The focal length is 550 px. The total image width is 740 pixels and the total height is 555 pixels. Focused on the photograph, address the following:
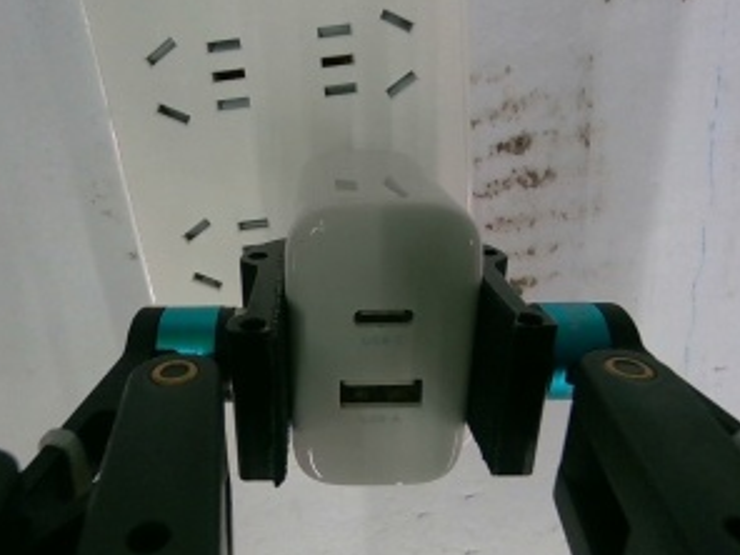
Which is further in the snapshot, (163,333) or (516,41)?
(516,41)

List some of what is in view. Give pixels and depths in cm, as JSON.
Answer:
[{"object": "white power strip", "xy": [286, 123], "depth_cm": 12.8}, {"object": "white charger", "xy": [381, 348], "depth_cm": 9.1}]

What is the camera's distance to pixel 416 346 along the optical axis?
0.091 m

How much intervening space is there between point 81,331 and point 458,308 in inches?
5.23

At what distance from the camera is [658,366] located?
0.255ft

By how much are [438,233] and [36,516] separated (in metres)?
0.066

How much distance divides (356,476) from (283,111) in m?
0.082

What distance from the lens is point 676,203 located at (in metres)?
0.179

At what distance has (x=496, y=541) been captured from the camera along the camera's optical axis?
0.715ft

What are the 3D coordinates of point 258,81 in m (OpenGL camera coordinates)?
(-0.026, 0.045, -0.124)

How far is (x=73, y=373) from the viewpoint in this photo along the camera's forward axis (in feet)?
0.564

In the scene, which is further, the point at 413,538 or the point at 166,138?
the point at 413,538

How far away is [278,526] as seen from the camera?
20.3 centimetres

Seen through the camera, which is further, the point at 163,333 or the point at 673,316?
the point at 673,316

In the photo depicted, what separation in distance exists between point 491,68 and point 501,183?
33mm

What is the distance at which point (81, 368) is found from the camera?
0.172 meters

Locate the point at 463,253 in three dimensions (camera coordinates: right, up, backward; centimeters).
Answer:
(1.5, 0.4, -8.8)

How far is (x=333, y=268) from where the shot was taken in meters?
0.086
